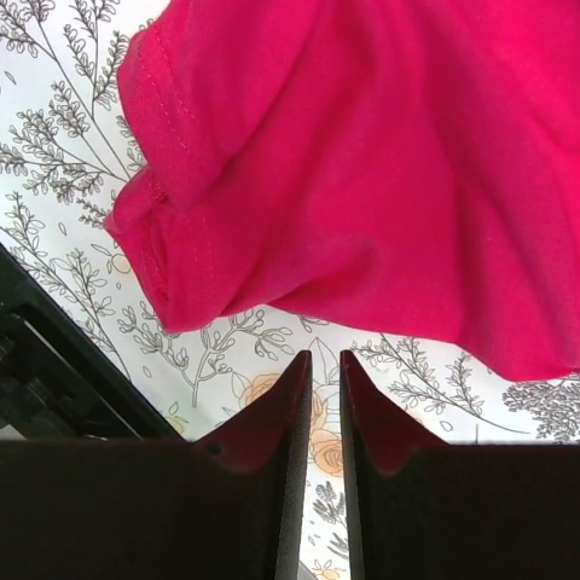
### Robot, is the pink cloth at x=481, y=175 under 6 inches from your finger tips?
yes

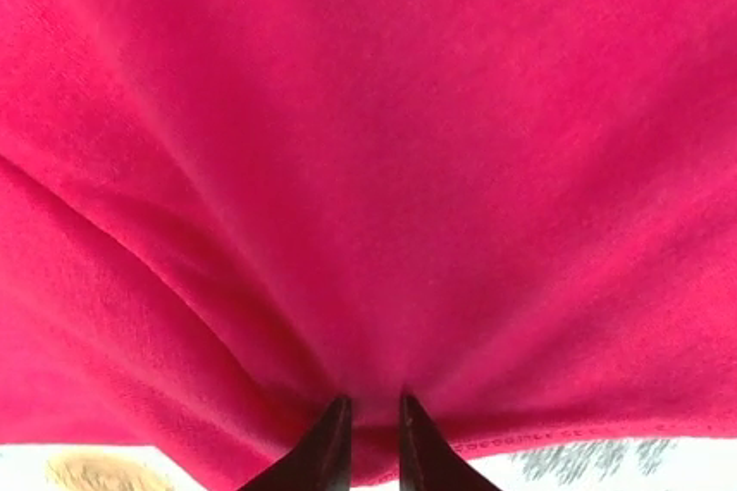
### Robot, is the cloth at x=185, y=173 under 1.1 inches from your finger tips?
no

